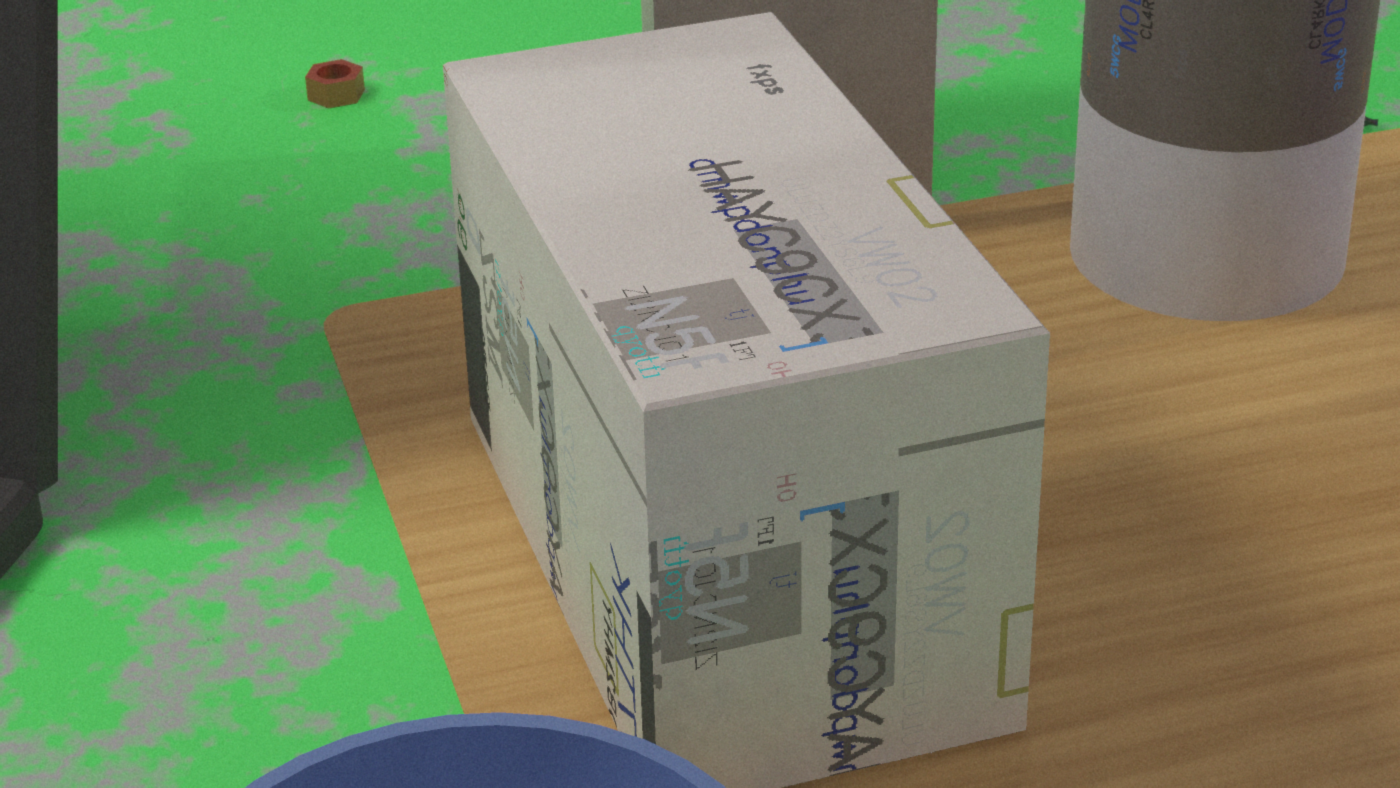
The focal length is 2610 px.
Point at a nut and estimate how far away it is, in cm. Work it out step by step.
Location: (335, 83)
Endpoints: (306, 87), (363, 80)
Size in the image = √((363 - 306)² + (87 - 80)²) = 57 px
True size ≈ 1.4 cm
Depth = focal length × true size / size in the image = 2610 × 1.4 / 57 = 64.1 cm
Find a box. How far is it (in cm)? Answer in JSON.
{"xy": [748, 401], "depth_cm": 38.6}
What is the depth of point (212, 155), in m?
0.628
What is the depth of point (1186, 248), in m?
0.545
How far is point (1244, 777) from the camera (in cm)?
42.9
